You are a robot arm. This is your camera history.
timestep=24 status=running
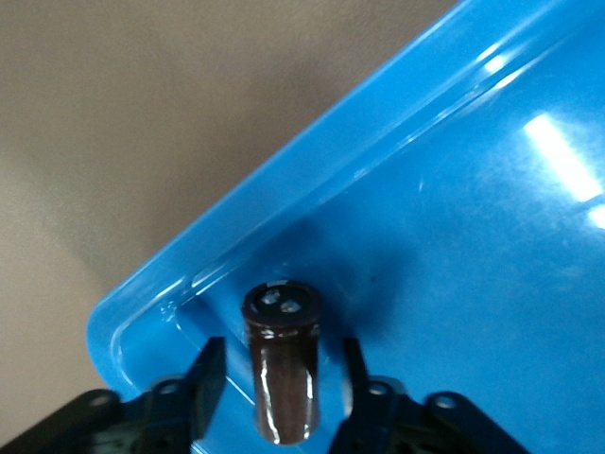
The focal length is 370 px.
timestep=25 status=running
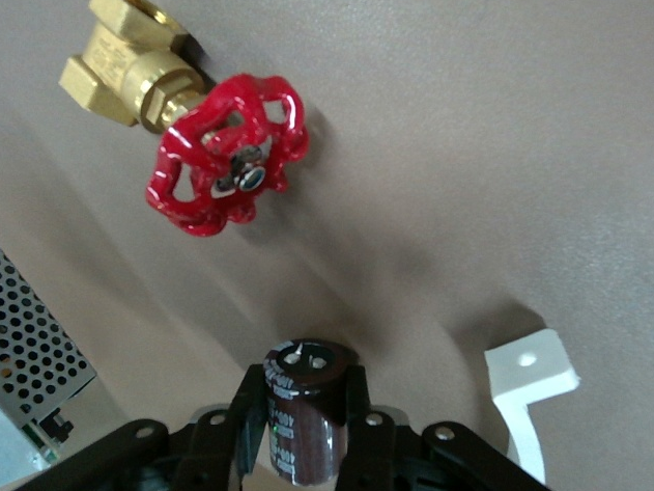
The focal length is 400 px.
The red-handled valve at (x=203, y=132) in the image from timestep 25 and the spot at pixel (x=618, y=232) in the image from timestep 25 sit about 0.13 m from each other.
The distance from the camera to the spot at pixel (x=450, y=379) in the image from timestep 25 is 0.15 m.
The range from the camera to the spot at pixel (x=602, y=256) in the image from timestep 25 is 0.13 m.
